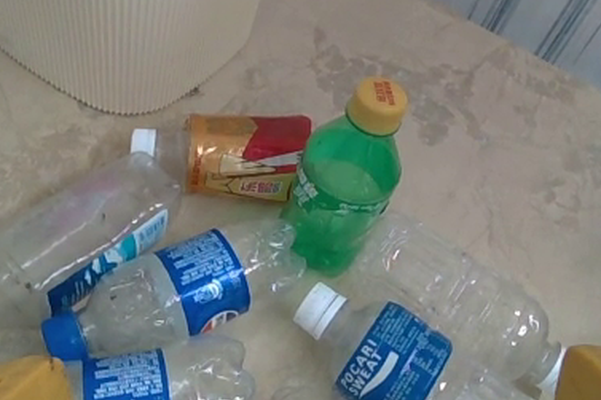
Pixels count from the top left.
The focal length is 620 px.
Q1. To separate the white-capped bottle seen at (392, 367) from the gripper, is it good advice to move the white-capped bottle seen at (392, 367) toward the camera image's left?
A1. no

Q2. Would shoving the white-capped bottle seen at (392, 367) rightward bring it closer to the middle of the picture?
A2. no

Q3. Ranking the objects by how close they appear to the image's bottom edge, closest first, does the green bottle seen at (338, 195) rank above the white-capped bottle seen at (392, 367)?
A3. no

